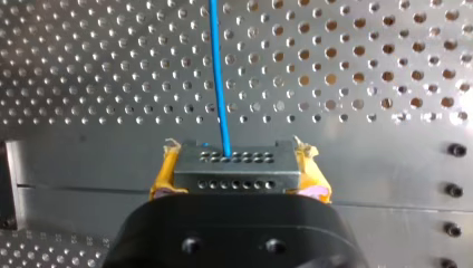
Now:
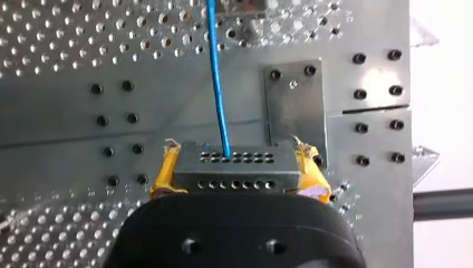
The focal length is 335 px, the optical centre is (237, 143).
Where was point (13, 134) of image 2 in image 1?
hidden
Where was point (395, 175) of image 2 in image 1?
out of view
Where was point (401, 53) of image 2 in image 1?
out of view
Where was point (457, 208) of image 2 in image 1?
out of view
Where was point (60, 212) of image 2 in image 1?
out of view
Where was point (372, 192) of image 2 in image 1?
out of view
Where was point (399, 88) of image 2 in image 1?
out of view
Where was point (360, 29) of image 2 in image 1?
out of view
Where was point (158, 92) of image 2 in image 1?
out of view
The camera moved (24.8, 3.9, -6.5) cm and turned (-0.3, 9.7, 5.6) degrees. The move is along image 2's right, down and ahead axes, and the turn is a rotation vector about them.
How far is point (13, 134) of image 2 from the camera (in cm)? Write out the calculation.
In image 1: hidden, so can't triangulate
Depth by eye ≈ 35.8 cm
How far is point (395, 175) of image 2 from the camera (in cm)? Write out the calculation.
In image 1: out of view, so can't triangulate
Depth by eye ≈ 32.7 cm
